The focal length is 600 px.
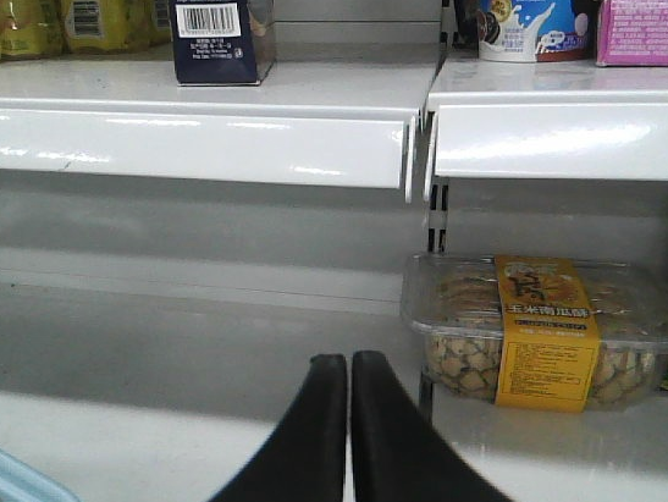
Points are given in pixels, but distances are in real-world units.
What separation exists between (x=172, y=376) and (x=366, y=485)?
544 millimetres

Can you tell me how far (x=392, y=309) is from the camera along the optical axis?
682 millimetres

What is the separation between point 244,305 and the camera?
28.20 inches

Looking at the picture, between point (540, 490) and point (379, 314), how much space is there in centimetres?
28.1

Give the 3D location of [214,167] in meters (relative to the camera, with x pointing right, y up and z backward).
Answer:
(-0.053, 0.037, -0.270)

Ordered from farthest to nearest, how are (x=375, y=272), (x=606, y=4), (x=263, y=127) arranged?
1. (x=375, y=272)
2. (x=606, y=4)
3. (x=263, y=127)

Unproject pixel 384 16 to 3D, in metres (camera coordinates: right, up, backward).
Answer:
(0.047, 0.221, -0.569)

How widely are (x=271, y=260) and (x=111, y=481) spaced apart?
29.5 centimetres

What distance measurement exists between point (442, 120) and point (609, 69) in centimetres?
13.2

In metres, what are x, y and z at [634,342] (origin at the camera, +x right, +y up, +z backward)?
(0.234, -0.071, -0.471)

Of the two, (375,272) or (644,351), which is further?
(375,272)

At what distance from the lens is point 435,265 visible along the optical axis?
60.9 centimetres

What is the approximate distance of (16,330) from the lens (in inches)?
27.15

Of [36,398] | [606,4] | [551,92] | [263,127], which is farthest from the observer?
[36,398]

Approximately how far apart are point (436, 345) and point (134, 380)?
29.4 centimetres

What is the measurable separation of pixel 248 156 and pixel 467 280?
353 mm

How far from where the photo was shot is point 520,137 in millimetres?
231

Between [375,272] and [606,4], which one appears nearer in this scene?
[606,4]

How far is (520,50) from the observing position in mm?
360

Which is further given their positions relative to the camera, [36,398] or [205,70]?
[36,398]

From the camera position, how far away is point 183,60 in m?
0.31

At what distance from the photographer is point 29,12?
1.492 feet

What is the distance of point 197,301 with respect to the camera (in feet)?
2.40
